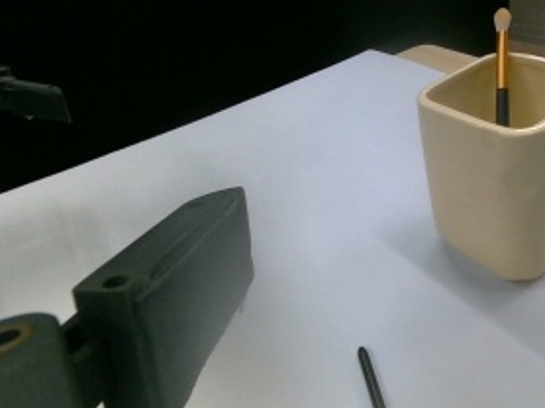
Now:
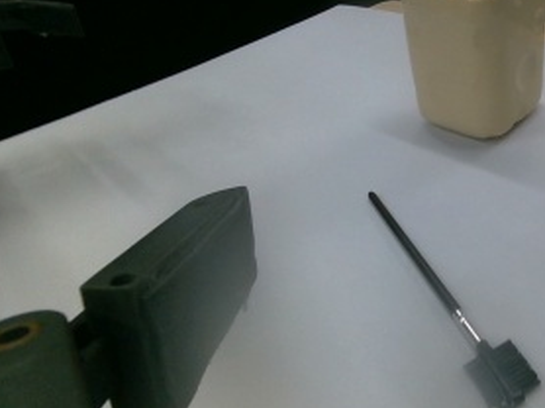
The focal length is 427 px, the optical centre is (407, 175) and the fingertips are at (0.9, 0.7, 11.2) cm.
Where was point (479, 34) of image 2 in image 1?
[512, 173]
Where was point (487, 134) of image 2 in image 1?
[515, 277]
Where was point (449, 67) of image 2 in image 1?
[472, 199]
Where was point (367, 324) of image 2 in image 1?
out of view
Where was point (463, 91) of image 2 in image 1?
[488, 228]
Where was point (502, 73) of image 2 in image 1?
[539, 216]
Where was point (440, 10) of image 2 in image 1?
[463, 136]
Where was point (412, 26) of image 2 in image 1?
[429, 144]
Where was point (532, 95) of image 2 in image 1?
out of view
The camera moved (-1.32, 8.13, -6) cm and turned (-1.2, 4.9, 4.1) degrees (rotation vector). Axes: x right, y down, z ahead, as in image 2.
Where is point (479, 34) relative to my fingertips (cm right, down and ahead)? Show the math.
Same point in image 1: (512, 173)
Lens distortion: small
Without the rotation = (512, 173) rotated by (1.2, -4.9, -4.1) degrees = (473, 158)
Parallax in y = 158 - 34 = 124 px
Pixels from centre = 158 - 175 = -17 px
Depth = (focal length · move down - pixels from centre · move ahead) / parallax = (427 · 8.13 - (-17) · (-6)) / 124 = (3471.51 - 102) / 124 = 3369.51 / 124 = 27.2 cm
Right of the camera = (x - centre x) · depth / focal length = (479 - 407) · 27.2 / 427 = 4.6 cm
Down from the camera = (y - centre y) · depth / focal length = (34 - 175) · 27.2 / 427 = -9.0 cm
Offset = (right, down, depth) - fingertips = (4.6, -9.0, 27.2) - (0.9, 0.7, 11.2) = (3.7, -9.7, 16.0) cm
Is that point where the fingertips would close? no
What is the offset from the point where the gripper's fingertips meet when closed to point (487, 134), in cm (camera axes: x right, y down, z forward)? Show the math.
Same point in image 1: (515, 277)
Lens distortion: small
Without the rotation = (515, 277) rotated by (1.2, -4.9, -4.1) degrees = (483, 259)
Parallax in y = 259 - 134 = 125 px
Pixels from centre = 259 - 175 = 84 px
Depth = (focal length · move down - pixels from centre · move ahead) / parallax = (427 · 8.13 - 84 · (-6)) / 125 = (3471.51 - (-504)) / 125 = 3975.51 / 125 = 31.8 cm
Right of the camera = (x - centre x) · depth / focal length = (487 - 407) · 31.8 / 427 = 6.0 cm
Down from the camera = (y - centre y) · depth / focal length = (134 - 175) · 31.8 / 427 = -3.1 cm
Offset = (right, down, depth) - fingertips = (6.0, -3.1, 31.8) - (0.9, 0.7, 11.2) = (5.1, -3.8, 20.6) cm
Is that point where the fingertips would close? no
